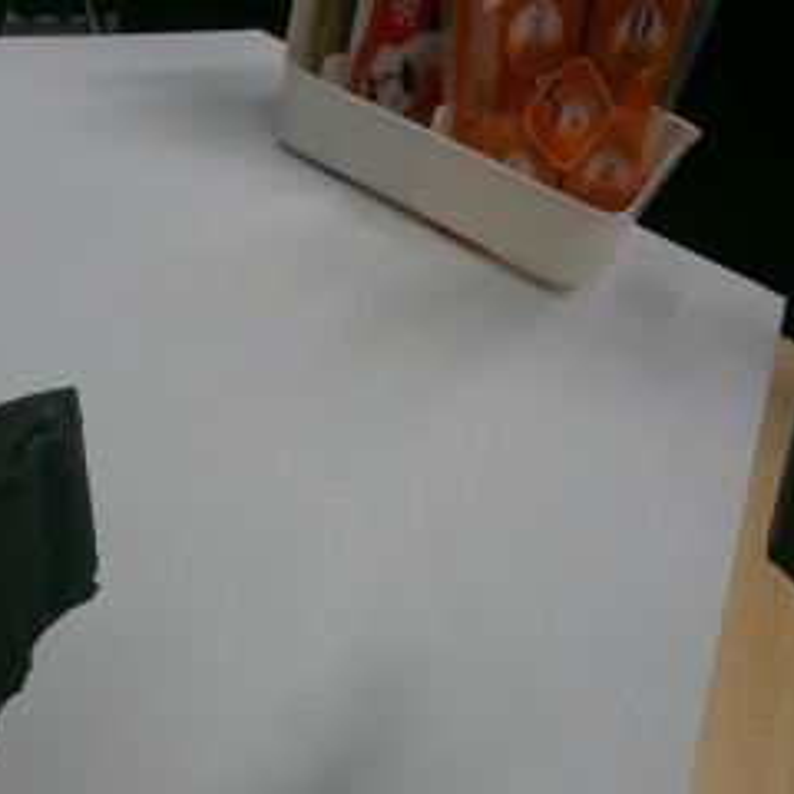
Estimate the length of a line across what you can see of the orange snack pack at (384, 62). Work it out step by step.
Actual size ≈ 4.9 cm
Opposite edges: (352, 62), (438, 62)
Apparent size = 438 - 352 = 86 px
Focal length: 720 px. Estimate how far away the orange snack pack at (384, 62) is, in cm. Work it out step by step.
Distance from the camera = focal length × actual size / apparent size = 720 × 4.9 / 86 = 41.0 cm
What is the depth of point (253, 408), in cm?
25.4
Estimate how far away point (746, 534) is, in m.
0.291
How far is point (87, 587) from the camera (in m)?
0.085
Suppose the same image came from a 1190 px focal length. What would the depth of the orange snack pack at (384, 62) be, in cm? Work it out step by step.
Distance from the camera = focal length × actual size / apparent size = 1190 × 4.9 / 86 = 67.8 cm
